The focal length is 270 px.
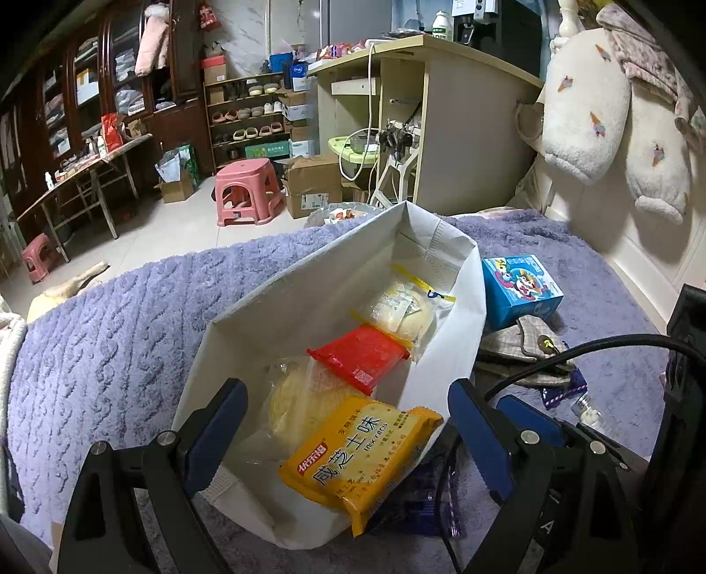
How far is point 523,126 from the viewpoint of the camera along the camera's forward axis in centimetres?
45.9

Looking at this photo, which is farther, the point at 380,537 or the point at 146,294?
the point at 146,294

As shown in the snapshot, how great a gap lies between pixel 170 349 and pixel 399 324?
0.286m

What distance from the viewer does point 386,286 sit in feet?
1.147

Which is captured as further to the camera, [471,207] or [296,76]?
[296,76]

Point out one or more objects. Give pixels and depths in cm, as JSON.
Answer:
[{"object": "white box", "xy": [247, 322], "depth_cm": 22.7}, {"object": "yellow packet", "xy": [360, 451], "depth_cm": 15.5}]

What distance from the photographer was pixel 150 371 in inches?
10.44

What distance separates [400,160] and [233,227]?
0.924m

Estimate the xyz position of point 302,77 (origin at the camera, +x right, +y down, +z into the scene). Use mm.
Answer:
(-331, -1641, 1408)

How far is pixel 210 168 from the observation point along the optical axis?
1791mm

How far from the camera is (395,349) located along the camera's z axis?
27.7 cm

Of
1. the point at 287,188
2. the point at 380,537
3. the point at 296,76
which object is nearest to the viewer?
the point at 380,537

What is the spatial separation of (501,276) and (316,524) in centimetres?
33.7

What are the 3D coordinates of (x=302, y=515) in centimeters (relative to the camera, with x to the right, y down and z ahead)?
(-3.9, 17.3, 17.6)

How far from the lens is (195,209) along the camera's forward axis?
142.9 centimetres

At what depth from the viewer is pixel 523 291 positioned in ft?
0.936

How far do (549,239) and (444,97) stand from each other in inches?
14.65

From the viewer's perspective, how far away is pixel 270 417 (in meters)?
0.203
